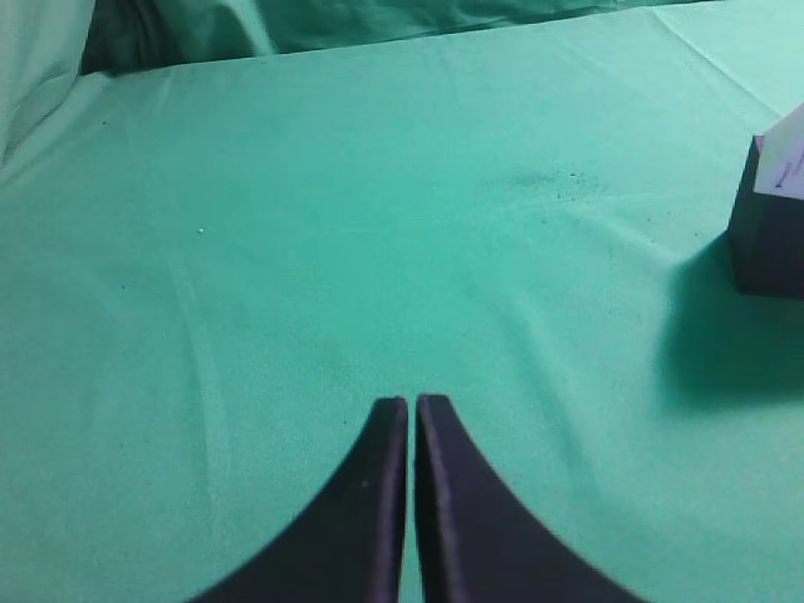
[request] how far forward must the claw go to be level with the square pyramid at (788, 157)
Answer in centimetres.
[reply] Roughly 20.1 cm.
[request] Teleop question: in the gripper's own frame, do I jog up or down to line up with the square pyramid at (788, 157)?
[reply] Up.
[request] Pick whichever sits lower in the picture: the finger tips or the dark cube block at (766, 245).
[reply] The finger tips.
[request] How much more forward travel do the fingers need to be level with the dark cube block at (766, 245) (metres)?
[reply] Roughly 0.191 m.
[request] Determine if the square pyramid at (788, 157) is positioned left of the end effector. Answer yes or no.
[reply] No.
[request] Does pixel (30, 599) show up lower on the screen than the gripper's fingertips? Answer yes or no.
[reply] Yes.
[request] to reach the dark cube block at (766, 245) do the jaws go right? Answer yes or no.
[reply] Yes.
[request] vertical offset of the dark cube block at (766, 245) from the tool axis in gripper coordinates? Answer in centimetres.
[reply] Down 2.1 cm.
